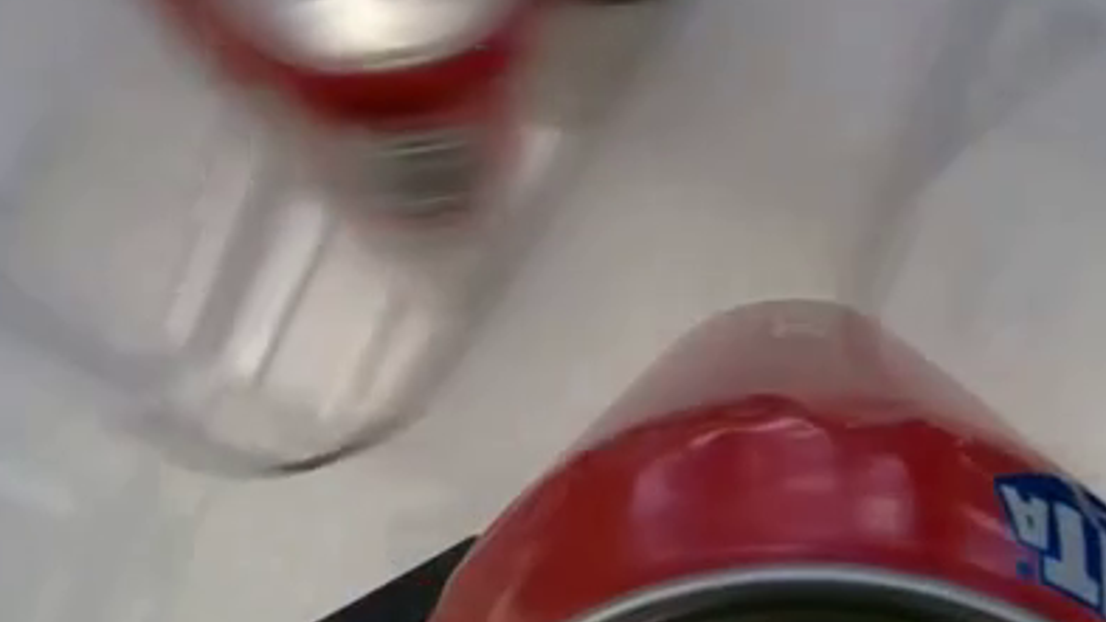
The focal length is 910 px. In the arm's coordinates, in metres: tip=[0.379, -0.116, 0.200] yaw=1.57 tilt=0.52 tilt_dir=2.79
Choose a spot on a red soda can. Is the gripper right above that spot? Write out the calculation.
Red soda can: pixel (840, 612)
Where the gripper would land: (748, 585)
Offset right in the image ≈ -0.007 m (measured parallel to the ground, though from here the point appears right of the landing spot)
Offset up in the image ≈ 0.000 m
Image right, in the arm's axes = (cos(yaw), sin(yaw)) = (cos(1.57), sin(1.57)) = (0.001, 1.000)
Image up, in the arm's axes = (-sin(yaw), cos(yaw)) = (-1.000, 0.001)
Move = offset right * image right + offset up * image up = -0.007 * (0.001, 1.000) + 0.000 * (-1.000, 0.001) = (0.000, -0.007) m
Goal = tip + move = (0.379, -0.116) + (0.000, -0.007) = (0.379, -0.123) m
Distance to move = sqrt(0.000^2 + (-0.007)^2) = 0.007 m
Lined up (within 0.02 m)? 0.007 < 0.02, so yes
